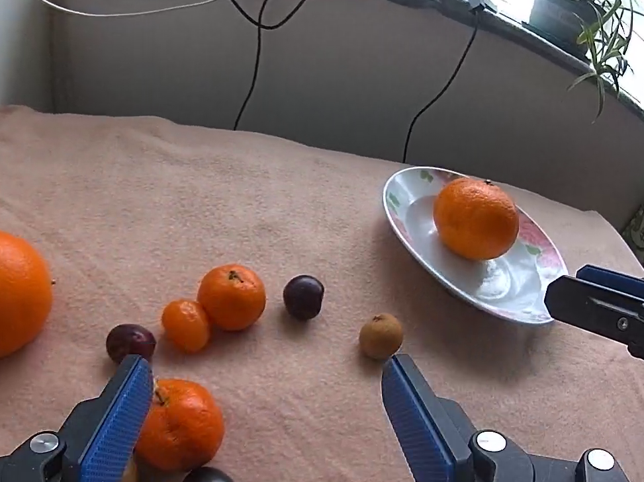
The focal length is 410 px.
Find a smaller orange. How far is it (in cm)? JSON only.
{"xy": [184, 323], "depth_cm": 20.2}
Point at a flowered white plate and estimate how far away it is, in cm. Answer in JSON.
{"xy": [508, 284], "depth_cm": 29.4}
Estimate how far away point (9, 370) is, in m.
0.171
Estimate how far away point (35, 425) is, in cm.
15.5
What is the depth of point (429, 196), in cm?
33.9
